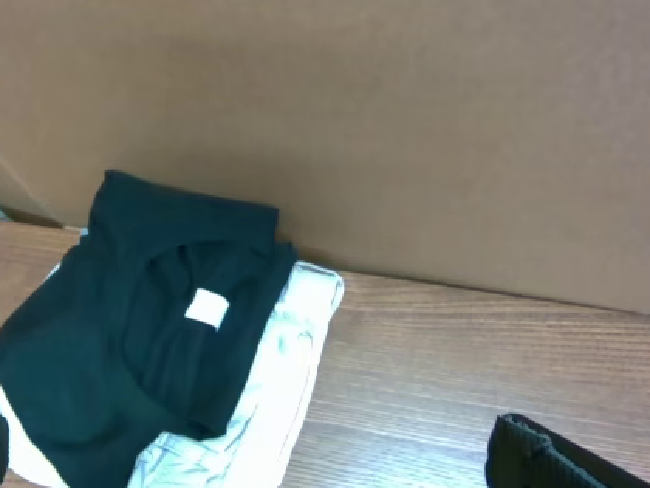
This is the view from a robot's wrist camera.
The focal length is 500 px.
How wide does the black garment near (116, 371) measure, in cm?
Around 18.1 cm, I'd say.
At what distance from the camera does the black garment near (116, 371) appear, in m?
Somewhere near 0.374 m.
